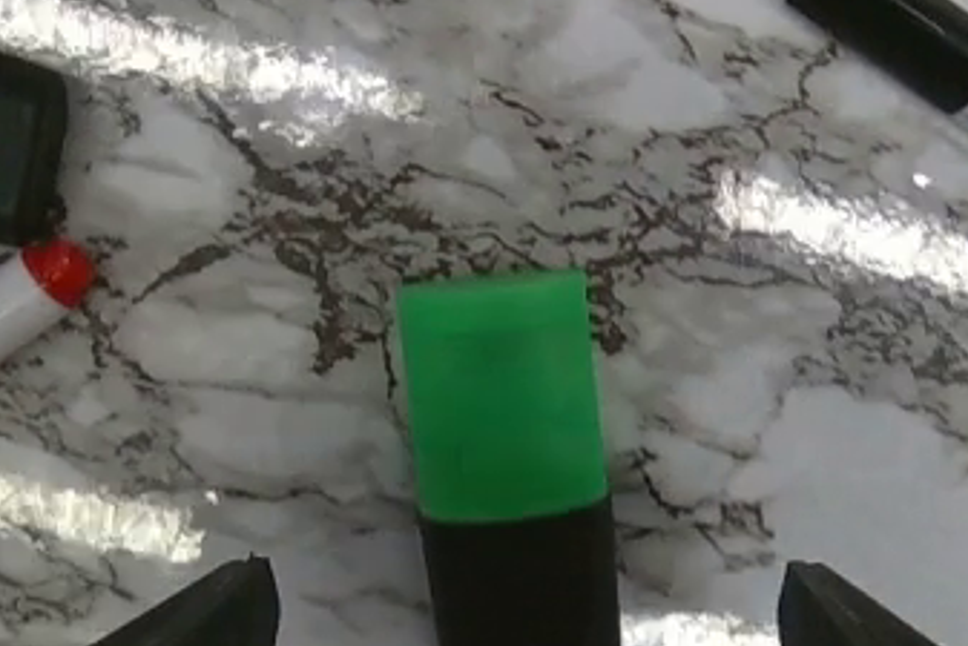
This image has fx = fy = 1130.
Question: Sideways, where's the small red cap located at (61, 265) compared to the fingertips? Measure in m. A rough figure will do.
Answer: left 0.06

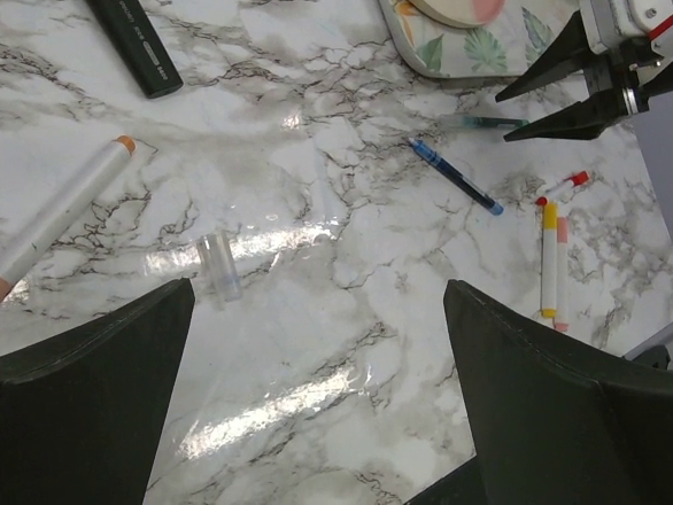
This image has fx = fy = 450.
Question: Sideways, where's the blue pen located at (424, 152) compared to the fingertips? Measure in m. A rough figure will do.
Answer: right 0.08

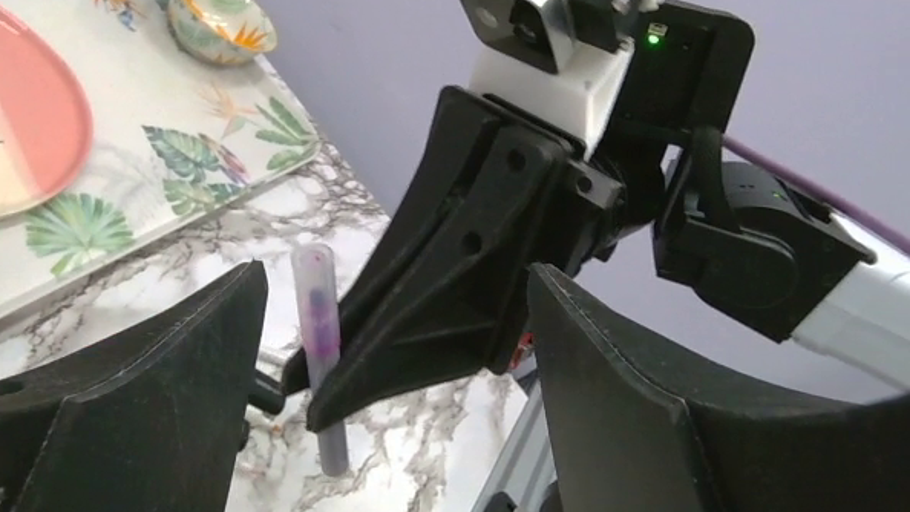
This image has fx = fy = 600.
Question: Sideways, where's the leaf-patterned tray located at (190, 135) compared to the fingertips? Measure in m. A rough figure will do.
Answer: left 0.20

